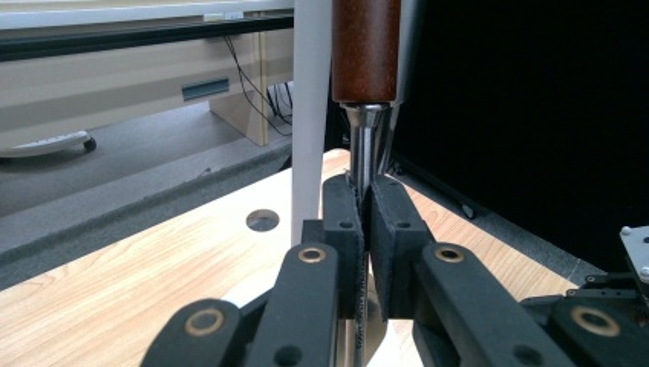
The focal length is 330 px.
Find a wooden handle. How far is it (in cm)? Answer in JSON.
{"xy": [366, 19], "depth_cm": 8.7}
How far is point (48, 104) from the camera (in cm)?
107.6
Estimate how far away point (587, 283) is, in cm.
30.3
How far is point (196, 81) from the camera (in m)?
1.366
